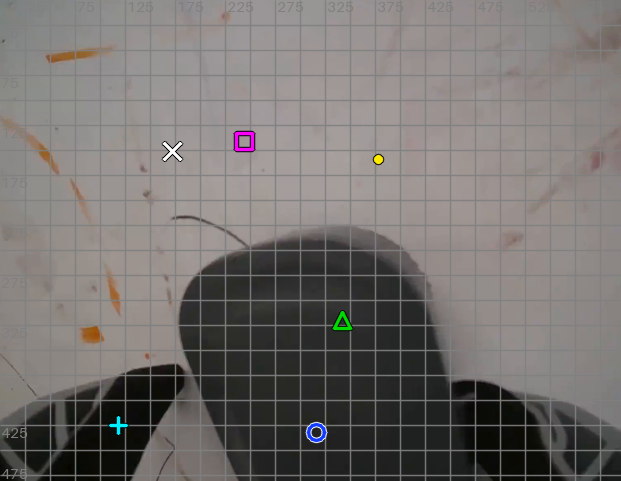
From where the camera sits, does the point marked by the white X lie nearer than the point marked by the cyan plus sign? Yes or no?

No

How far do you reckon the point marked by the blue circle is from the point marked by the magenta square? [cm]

The distance separating the point marked by the blue circle and the point marked by the magenta square is roughly 7.0 centimeters.

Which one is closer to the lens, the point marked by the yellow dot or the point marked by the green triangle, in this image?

Between the point marked by the yellow dot and the point marked by the green triangle, the one closer to the camera is the point marked by the green triangle.

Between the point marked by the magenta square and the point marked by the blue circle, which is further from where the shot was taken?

Of the pair the point marked by the blue circle and the point marked by the magenta square, the one farther out is the point marked by the magenta square.

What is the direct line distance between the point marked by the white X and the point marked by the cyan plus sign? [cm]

The distance separating the point marked by the white X and the point marked by the cyan plus sign is roughly 6.8 centimeters.

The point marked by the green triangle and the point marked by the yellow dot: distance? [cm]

distance from the point marked by the green triangle to the point marked by the yellow dot is roughly 4.3 centimeters

